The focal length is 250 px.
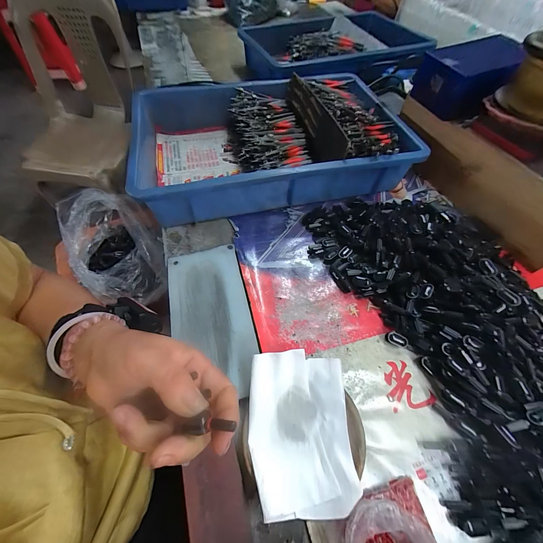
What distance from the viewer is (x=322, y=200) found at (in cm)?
41.8

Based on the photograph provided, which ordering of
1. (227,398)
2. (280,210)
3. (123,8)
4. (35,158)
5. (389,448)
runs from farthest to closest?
(123,8), (35,158), (280,210), (389,448), (227,398)

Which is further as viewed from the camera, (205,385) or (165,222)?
(165,222)

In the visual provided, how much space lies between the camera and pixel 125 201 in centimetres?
48.0

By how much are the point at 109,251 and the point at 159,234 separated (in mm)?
117

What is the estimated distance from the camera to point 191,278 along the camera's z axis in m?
0.33

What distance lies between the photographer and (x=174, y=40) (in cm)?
87.7

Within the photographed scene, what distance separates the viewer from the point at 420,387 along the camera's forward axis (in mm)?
275

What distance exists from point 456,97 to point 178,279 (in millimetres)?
493

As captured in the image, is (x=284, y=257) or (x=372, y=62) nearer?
(x=284, y=257)

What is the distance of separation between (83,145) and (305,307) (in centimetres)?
123.0

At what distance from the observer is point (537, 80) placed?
306 millimetres

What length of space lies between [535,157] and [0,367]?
615mm

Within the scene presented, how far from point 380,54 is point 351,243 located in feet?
1.74

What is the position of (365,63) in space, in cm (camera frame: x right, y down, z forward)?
(21.9, -48.3, 58.6)

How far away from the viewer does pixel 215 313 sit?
30.1cm

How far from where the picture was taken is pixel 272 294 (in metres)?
0.33

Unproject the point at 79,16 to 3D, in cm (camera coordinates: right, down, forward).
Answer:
(-65.5, -86.7, 85.7)

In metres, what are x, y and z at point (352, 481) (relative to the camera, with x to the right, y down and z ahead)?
(0.067, 0.174, 0.209)

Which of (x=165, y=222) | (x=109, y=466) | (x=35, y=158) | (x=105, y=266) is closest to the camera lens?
(x=109, y=466)

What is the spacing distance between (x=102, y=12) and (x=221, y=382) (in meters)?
1.24

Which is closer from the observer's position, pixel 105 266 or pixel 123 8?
pixel 105 266

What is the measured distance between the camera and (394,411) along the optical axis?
10.32 inches
